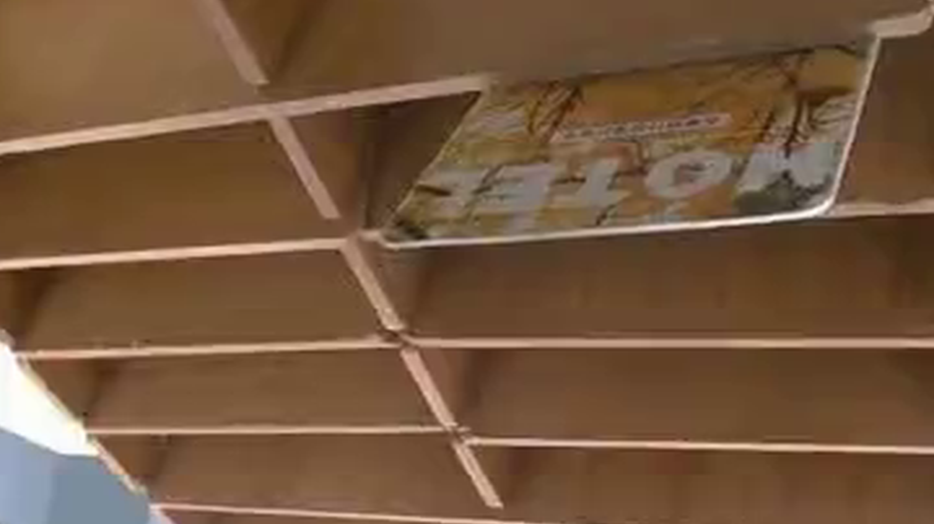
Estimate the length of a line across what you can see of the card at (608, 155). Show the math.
True span ≈ 5.1 cm
Edges: (417, 178), (858, 126)
Span in pixels = √((858 - 417)² + (178 - 126)²) = 444 px
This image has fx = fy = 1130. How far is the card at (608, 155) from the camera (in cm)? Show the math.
Distance from the camera = focal length · true span / span in pixels = 1130 · 5.1 / 444 = 13.0 cm
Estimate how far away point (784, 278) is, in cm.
17.2
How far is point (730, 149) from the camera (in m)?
0.12
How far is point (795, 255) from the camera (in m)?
0.17
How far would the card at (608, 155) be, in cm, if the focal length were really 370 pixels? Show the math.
Distance from the camera = focal length · true span / span in pixels = 370 · 5.1 / 444 = 4.2 cm
